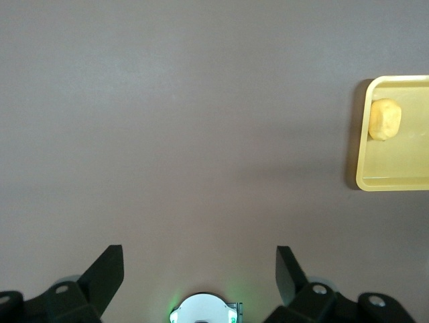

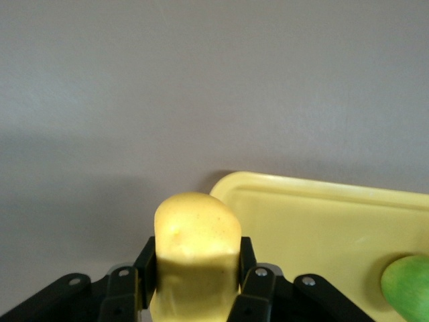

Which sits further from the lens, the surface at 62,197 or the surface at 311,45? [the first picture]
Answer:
the surface at 62,197
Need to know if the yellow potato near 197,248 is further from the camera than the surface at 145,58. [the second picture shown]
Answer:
no
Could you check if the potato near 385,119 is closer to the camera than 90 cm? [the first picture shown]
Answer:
yes
